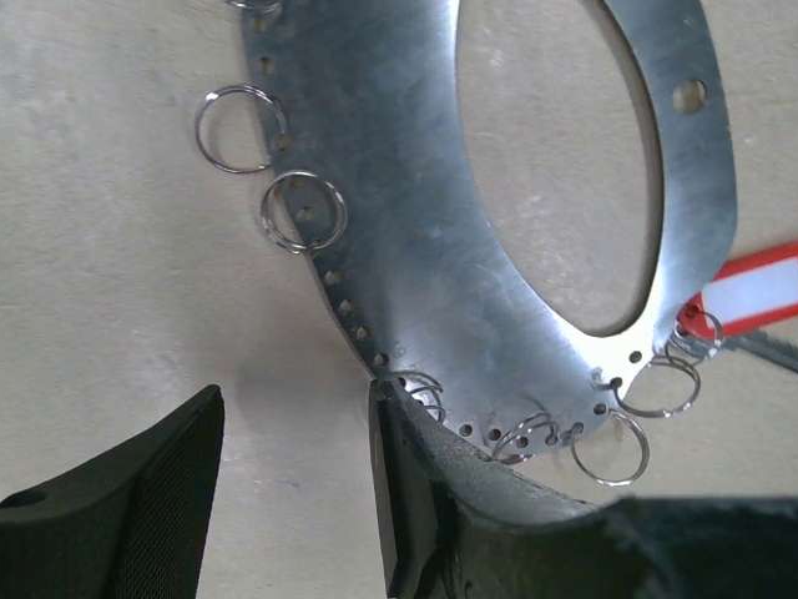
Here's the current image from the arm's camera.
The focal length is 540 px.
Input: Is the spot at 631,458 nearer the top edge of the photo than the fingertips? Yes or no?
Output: no
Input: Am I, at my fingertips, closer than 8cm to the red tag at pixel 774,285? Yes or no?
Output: no
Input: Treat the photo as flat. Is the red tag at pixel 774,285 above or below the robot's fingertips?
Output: above
